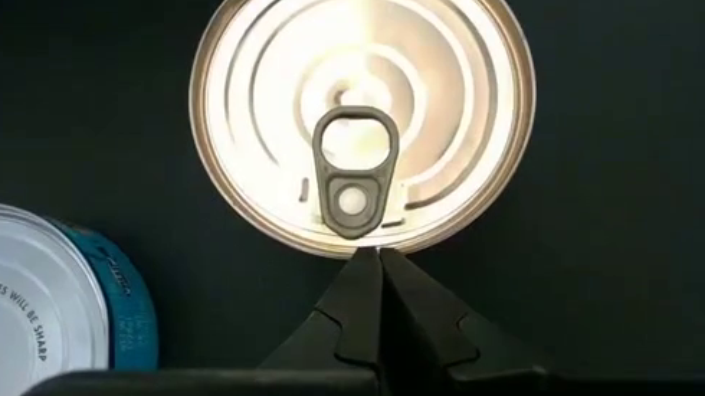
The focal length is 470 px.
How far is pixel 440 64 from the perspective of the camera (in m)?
0.118

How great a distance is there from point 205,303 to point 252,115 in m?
0.066

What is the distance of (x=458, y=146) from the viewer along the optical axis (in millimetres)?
119

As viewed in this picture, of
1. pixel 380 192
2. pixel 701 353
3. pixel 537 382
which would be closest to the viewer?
pixel 537 382

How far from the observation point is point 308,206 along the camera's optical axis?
0.390 feet

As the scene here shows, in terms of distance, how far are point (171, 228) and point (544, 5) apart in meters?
0.147

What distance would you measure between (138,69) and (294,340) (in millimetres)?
136

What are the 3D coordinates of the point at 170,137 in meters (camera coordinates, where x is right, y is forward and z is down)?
(-0.063, 0.158, -0.021)

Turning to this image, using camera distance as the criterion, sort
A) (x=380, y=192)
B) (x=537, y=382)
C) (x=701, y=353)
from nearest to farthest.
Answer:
(x=537, y=382)
(x=380, y=192)
(x=701, y=353)

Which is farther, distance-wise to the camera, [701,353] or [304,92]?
[701,353]

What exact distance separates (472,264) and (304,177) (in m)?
0.062

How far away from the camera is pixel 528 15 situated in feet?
0.529

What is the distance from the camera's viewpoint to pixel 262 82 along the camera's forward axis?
0.389 feet

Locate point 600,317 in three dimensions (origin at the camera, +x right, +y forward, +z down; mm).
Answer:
(74, 143, 36)

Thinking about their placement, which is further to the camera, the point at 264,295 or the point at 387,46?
the point at 264,295

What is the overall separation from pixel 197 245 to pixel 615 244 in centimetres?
13.2

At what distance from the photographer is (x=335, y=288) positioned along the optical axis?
84 mm

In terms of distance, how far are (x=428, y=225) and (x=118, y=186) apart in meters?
0.106

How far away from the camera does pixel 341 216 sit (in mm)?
115

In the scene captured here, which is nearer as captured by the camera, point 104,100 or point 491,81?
point 491,81

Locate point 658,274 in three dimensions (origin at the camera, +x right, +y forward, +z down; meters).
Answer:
(0.092, 0.145, 0.023)

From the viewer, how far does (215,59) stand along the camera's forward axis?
11.7 centimetres

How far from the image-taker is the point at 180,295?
0.149m
